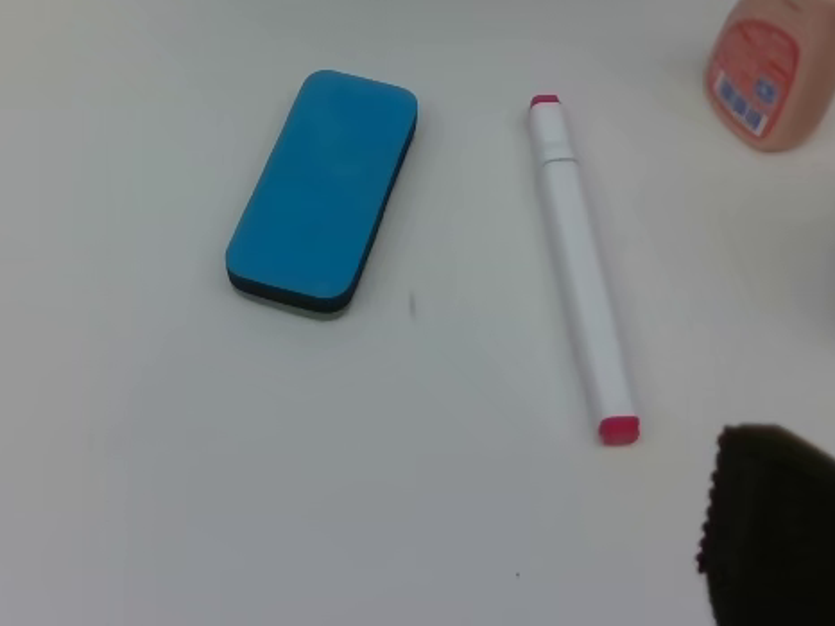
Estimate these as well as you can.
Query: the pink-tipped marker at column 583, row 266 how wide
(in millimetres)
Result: ~16 mm
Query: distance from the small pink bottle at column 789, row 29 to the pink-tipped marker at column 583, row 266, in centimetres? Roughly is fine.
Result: ~11 cm
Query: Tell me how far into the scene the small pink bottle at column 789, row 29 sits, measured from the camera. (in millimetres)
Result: ~391 mm
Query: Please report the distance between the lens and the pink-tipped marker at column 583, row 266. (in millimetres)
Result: ~404 mm
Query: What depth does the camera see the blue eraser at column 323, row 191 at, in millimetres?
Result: ~415 mm
